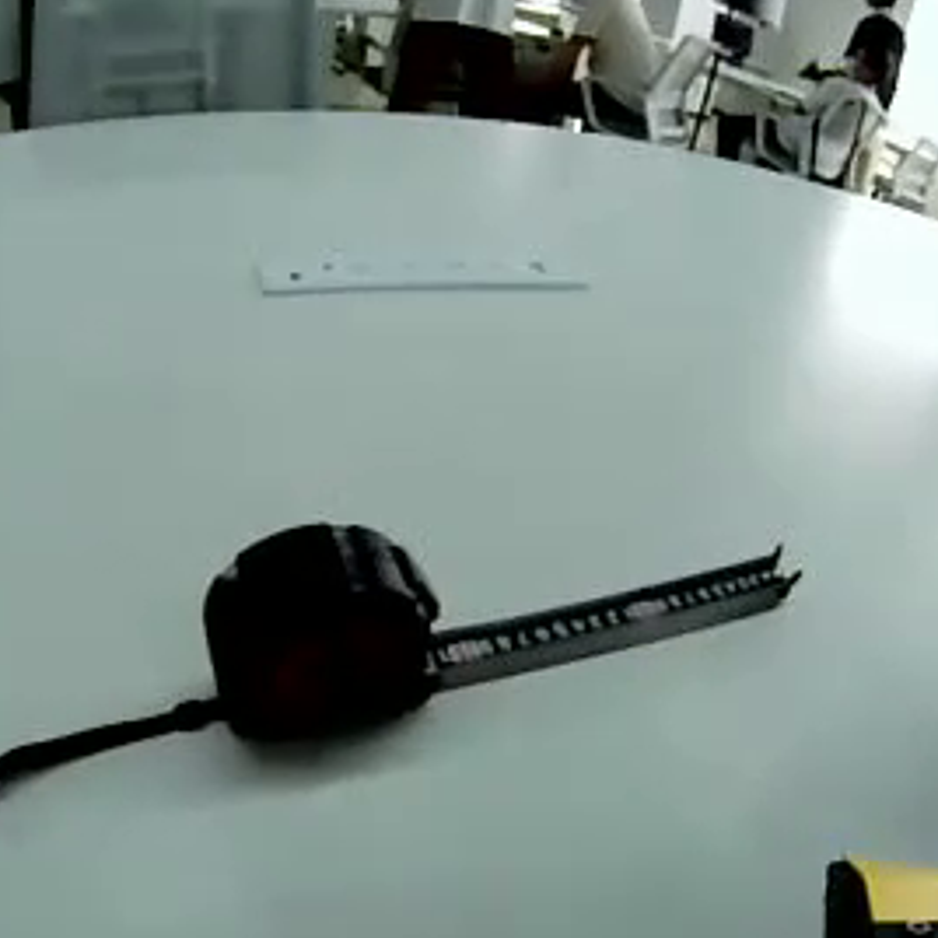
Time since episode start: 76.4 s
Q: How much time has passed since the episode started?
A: 76.4 seconds have passed since the episode started.
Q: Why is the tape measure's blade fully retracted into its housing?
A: It isn't; part of the blade is pulled out.
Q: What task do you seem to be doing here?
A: Possibly handling the tape measure on the table.
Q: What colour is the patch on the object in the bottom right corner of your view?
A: The patch is yellow.
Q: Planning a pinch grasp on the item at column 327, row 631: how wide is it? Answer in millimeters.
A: 89 mm.
